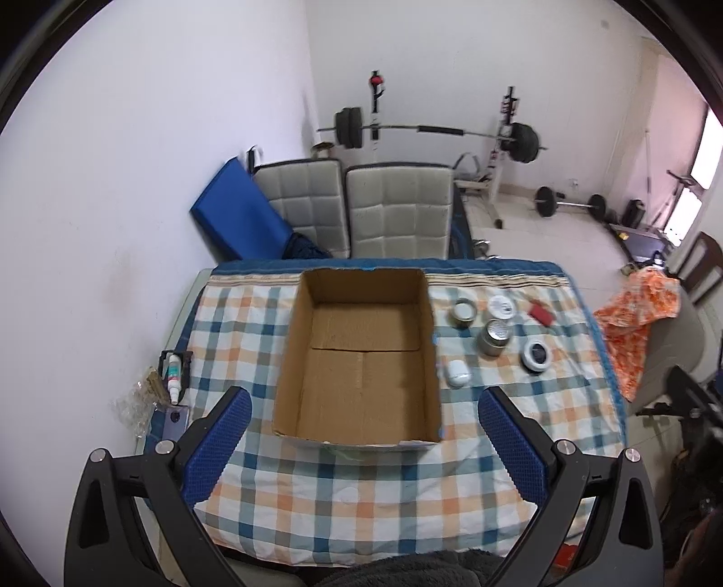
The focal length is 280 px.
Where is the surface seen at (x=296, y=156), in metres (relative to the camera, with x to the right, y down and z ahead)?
(-0.441, -0.976, 1.599)

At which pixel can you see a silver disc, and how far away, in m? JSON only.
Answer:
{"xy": [536, 356], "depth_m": 0.509}

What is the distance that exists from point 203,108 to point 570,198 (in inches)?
125.70

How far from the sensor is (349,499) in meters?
0.389

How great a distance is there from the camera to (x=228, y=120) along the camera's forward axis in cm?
79.2

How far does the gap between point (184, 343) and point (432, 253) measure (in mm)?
966

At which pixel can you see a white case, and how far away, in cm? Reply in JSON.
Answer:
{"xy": [457, 373], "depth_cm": 51.5}

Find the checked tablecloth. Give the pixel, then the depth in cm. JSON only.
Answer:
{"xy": [361, 496], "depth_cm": 39.0}

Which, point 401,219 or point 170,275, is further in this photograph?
point 401,219

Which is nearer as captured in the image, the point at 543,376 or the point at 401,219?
the point at 543,376

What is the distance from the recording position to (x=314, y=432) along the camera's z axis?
0.465m

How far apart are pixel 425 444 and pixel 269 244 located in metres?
0.927

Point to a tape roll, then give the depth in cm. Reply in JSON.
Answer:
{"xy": [464, 312], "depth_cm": 59.4}

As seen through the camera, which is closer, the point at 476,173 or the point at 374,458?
the point at 374,458

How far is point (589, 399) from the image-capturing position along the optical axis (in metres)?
0.439

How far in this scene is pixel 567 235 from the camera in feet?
6.329

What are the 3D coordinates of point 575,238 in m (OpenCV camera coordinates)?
(1.904, -0.601, 1.906)

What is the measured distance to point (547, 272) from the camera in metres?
0.645

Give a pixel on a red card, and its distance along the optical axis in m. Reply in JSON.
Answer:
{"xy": [540, 313], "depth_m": 0.589}

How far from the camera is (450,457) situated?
42.5 centimetres

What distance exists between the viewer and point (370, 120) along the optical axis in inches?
69.30

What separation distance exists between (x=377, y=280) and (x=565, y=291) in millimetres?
517

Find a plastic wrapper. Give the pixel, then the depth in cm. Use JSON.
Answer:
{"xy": [135, 401], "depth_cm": 46.1}
